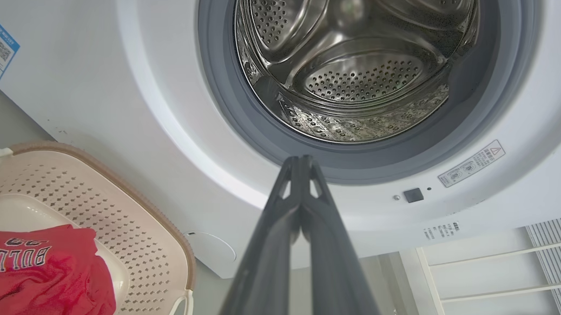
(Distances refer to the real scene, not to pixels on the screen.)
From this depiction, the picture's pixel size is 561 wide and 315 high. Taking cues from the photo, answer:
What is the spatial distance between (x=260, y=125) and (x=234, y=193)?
11.7 centimetres

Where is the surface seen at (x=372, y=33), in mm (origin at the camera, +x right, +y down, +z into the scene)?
(216, -293, 601)

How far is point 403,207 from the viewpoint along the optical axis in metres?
0.381

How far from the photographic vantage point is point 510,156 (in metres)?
0.291

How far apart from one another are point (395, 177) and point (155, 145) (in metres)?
0.338

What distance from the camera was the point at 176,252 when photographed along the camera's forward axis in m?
0.441

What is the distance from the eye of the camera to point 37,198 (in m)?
0.413

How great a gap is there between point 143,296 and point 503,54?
0.585 metres

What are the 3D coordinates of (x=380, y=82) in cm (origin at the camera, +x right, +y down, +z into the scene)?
(26.2, -19.7, 67.7)

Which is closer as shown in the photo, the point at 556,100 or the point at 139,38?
the point at 556,100

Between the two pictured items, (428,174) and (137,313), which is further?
(137,313)

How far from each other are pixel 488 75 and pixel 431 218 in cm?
20.3

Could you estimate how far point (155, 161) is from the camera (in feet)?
1.369

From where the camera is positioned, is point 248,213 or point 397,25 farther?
point 397,25

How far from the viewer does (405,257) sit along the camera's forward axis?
1.777 m

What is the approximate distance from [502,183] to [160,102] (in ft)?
1.469

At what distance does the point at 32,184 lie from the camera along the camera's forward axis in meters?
0.391

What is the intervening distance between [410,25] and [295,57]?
0.283m

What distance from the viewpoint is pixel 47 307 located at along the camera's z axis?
0.986 ft

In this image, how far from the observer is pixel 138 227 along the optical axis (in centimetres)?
43.3

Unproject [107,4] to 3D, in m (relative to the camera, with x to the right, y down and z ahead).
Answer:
(-0.180, -0.160, 0.282)

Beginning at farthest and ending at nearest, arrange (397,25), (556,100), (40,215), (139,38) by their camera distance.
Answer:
(397,25) > (40,215) > (139,38) > (556,100)

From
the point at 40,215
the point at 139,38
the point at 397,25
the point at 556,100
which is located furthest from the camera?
the point at 397,25
